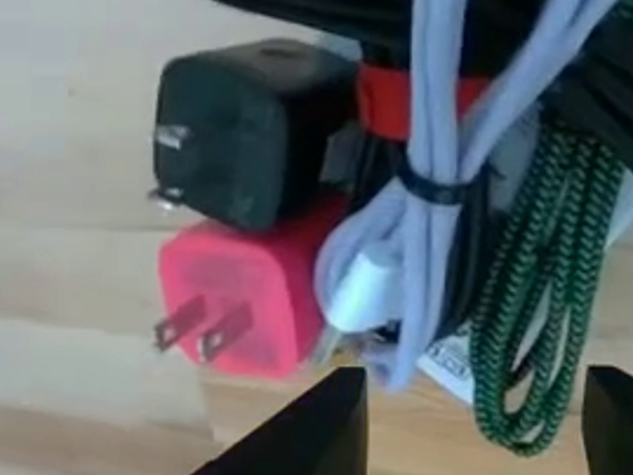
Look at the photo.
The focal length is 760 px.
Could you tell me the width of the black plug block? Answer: 3.6 centimetres
